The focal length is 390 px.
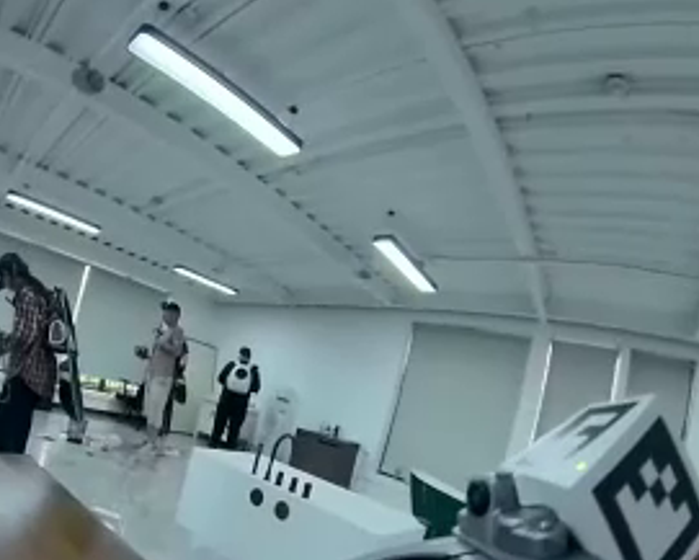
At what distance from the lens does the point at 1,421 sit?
137.5 cm

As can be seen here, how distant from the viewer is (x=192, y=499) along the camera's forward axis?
2166mm

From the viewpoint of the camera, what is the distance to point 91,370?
397.9 centimetres

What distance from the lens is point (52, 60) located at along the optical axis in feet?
6.391

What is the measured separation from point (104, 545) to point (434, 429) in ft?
15.486

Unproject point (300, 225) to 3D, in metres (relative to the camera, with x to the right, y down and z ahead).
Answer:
(-0.441, -0.516, 3.825)

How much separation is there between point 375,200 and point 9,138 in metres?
3.406

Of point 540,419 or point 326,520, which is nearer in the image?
point 326,520

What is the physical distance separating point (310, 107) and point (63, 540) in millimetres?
2711

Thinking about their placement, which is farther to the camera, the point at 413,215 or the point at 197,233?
the point at 197,233

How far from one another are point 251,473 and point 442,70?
7.795ft

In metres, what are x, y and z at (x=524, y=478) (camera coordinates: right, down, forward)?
(0.089, 0.086, 0.178)

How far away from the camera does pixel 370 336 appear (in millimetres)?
5210

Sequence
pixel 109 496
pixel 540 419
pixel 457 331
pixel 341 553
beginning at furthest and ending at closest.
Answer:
1. pixel 457 331
2. pixel 540 419
3. pixel 109 496
4. pixel 341 553

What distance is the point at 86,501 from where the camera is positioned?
6.040 ft

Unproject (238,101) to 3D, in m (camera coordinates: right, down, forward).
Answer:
(-0.534, -0.995, 2.114)

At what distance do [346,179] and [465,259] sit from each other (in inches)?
57.11

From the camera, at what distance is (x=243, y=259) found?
503.8cm

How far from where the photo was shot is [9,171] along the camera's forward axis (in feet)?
9.973

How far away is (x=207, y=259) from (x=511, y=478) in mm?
4975

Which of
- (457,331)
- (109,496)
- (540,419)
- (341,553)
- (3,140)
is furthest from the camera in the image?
(457,331)

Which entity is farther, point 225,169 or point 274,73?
point 225,169

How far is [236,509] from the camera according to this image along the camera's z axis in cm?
201.5
